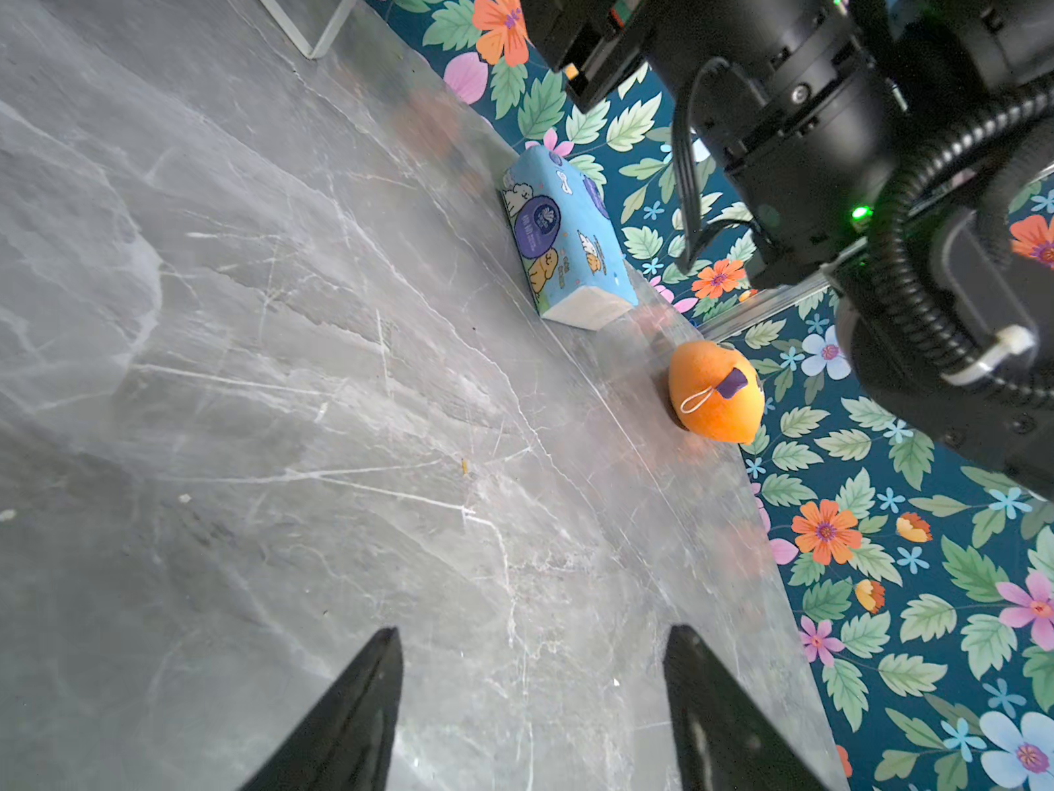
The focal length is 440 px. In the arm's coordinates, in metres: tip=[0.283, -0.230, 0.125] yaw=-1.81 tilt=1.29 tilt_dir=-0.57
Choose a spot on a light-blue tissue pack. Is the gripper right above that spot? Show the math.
Light-blue tissue pack: at (562, 238)
Where the gripper would land: (290, 706)
Error right in the image ≈ 0.091 m
Error up in the image ≈ 0.304 m
Image right, in the arm's axes = (cos(yaw), sin(yaw)) = (cos(-1.81), sin(-1.81)) = (-0.237, -0.972)
Image up, in the arm's axes = (-sin(yaw), cos(yaw)) = (0.972, -0.237)
Move = error right × image right + error up × image up = 0.091 × (-0.237, -0.972) + 0.304 × (0.972, -0.237) = (0.274, -0.160) m
Goal = tip + move = (0.283, -0.230) + (0.274, -0.160) = (0.557, -0.390) m
Distance to move = √(0.274² + (-0.160)²) = 0.317 m
Lined up (within 0.02 m)? 0.317 ≥ 0.02, so no
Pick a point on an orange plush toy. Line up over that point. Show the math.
Orange plush toy: at (712, 396)
Where the gripper would land: (290, 706)
Error right in the image ≈ 0.325 m
Error up in the image ≈ 0.277 m
Image right, in the arm's axes = (cos(yaw), sin(yaw)) = (cos(-1.81), sin(-1.81)) = (-0.237, -0.972)
Image up, in the arm's axes = (-sin(yaw), cos(yaw)) = (0.972, -0.237)
Move = error right × image right + error up × image up = 0.325 × (-0.237, -0.972) + 0.277 × (0.972, -0.237) = (0.192, -0.382) m
Goal = tip + move = (0.283, -0.230) + (0.192, -0.382) = (0.475, -0.612) m
Distance to move = √(0.192² + (-0.382)²) = 0.428 m
Lined up already (within 0.02 m)? 0.428 ≥ 0.02, so no
